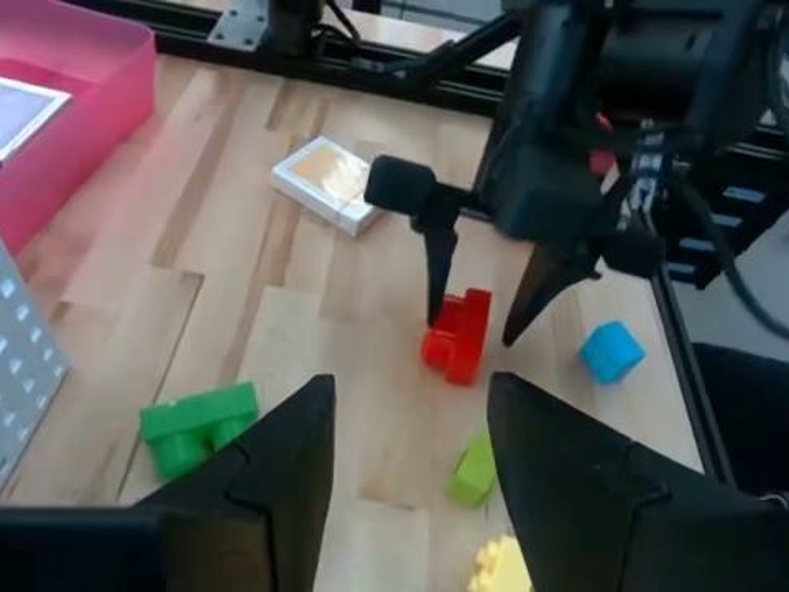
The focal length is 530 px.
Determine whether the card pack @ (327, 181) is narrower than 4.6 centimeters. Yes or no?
no
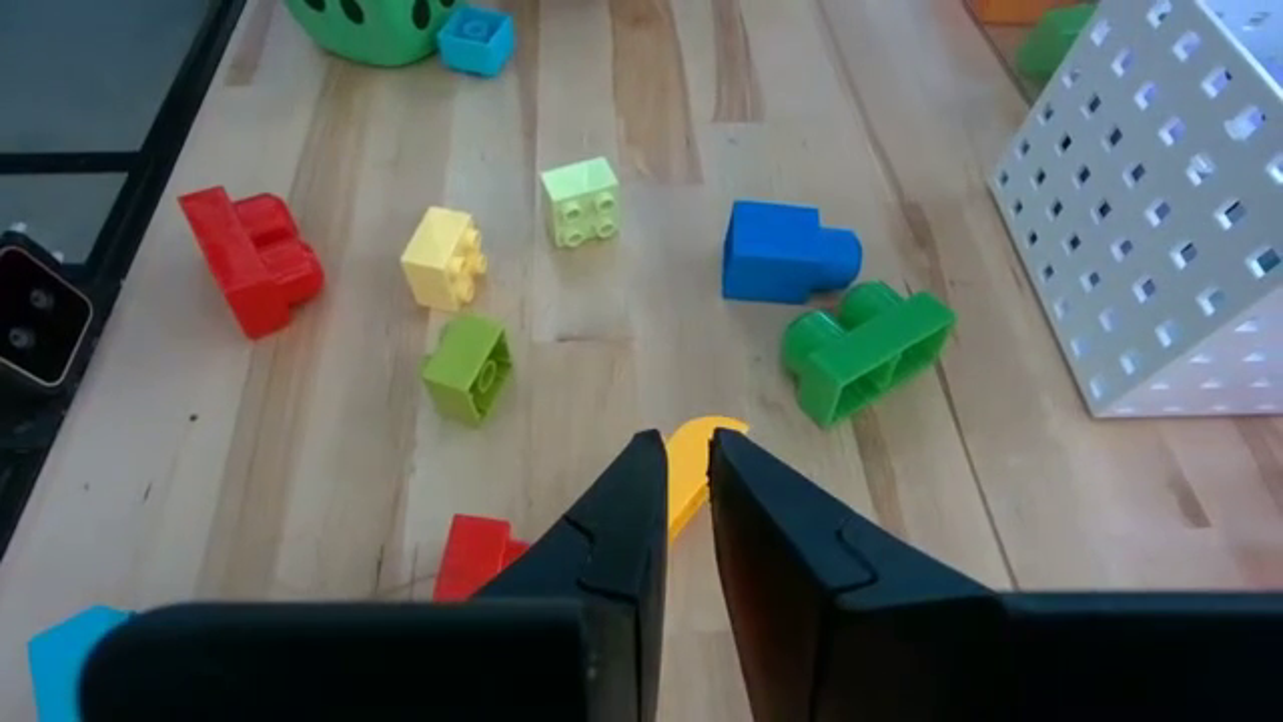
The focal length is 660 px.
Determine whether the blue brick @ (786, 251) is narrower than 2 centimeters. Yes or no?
no
